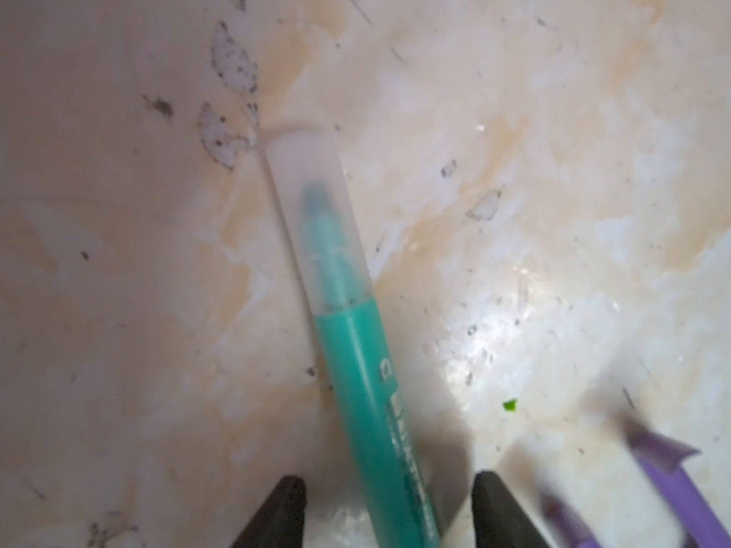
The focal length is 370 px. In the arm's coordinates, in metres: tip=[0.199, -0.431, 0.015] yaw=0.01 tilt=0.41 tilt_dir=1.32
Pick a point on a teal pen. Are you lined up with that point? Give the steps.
Teal pen: pixel (367, 392)
Spot straight below the gripper: (386, 494)
Gap right in the image ≈ -0.006 m
Gap up in the image ≈ 0.029 m
Image right, in the arm's axes = (cos(yaw), sin(yaw)) = (cos(0.01), sin(0.01)) = (1.000, 0.010)
Image up, in the arm's axes = (-sin(yaw), cos(yaw)) = (-0.010, 1.000)
Move = gap right × image right + gap up × image up = -0.006 × (1.000, 0.010) + 0.029 × (-0.010, 1.000) = (-0.006, 0.029) m
Target = tip + move = (0.199, -0.431) + (-0.006, 0.029) = (0.193, -0.402) m
Distance to move = √((-0.006)² + 0.029²) = 0.030 m
Lined up (within 0.02 m)? 0.030 ≥ 0.02, so no
